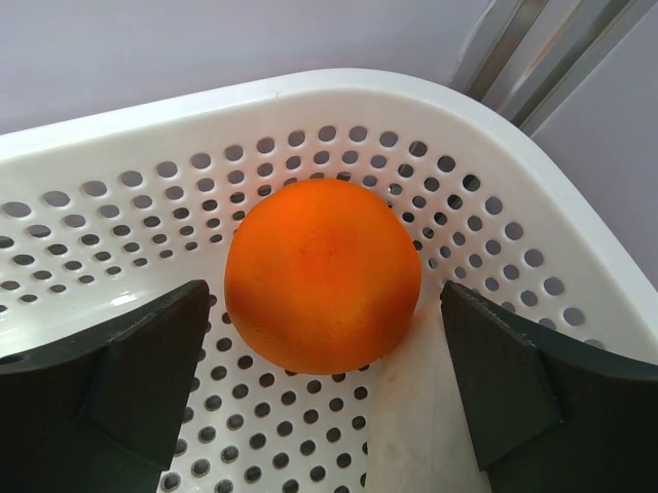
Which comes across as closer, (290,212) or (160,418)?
(160,418)

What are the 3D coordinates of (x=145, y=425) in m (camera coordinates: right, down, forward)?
(-0.047, 0.046, 0.101)

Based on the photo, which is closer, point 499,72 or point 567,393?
point 567,393

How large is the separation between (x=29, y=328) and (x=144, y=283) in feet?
0.159

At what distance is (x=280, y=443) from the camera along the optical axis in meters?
0.166

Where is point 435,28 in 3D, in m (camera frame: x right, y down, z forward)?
(0.037, -0.077, 0.141)

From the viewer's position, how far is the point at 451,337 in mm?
139

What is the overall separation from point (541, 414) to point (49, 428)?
0.091 metres

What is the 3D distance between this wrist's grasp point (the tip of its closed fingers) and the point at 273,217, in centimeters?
3.4

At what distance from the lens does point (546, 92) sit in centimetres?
14.0

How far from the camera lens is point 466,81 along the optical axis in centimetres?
15.6

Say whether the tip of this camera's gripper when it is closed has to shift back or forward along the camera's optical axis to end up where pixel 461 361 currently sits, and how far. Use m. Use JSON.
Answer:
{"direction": "back", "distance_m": 0.020}

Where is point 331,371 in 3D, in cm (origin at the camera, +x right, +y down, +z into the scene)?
(0.0, 4.6, 14.7)

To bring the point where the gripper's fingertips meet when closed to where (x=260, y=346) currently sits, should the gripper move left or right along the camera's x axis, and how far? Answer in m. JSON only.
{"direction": "left", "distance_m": 0.023}

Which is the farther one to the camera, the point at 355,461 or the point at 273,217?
the point at 355,461

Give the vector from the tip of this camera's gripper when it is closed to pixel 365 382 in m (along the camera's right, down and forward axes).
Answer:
(0.018, 0.043, 0.030)

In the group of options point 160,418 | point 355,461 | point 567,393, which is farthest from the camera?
point 355,461

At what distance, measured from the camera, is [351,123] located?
0.479 feet

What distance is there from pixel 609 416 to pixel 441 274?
0.418ft

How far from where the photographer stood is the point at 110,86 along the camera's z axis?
12.8 cm

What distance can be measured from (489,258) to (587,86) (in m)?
0.068

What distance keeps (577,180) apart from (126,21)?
16.3 centimetres

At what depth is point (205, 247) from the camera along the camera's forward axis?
0.181m

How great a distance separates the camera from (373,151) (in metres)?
0.158

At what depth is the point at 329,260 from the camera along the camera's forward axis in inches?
5.43

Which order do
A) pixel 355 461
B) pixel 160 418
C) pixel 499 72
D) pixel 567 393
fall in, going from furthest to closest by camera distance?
pixel 355 461 > pixel 499 72 > pixel 160 418 > pixel 567 393

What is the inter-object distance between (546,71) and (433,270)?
0.095 m
